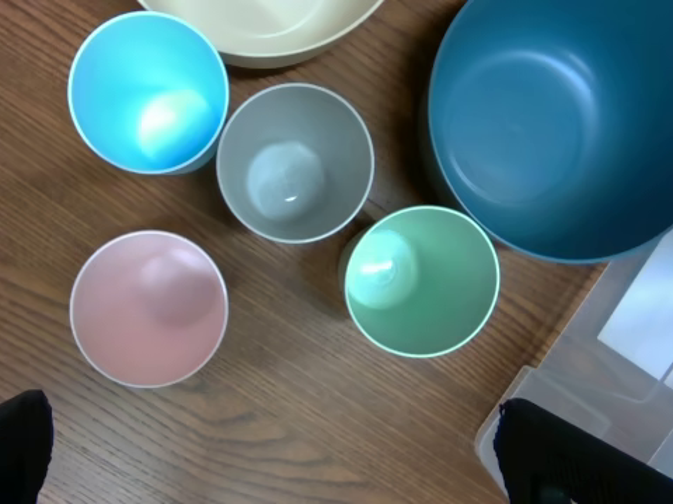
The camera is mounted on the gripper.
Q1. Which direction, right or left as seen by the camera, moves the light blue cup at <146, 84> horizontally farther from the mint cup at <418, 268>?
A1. left

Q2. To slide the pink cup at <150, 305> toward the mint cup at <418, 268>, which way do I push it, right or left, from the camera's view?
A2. right

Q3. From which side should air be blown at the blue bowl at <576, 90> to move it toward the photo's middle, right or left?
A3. right

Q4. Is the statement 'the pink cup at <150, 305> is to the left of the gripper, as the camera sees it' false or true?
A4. true

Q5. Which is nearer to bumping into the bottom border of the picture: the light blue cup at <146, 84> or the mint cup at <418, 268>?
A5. the mint cup

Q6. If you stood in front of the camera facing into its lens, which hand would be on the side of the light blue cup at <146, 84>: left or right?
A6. right

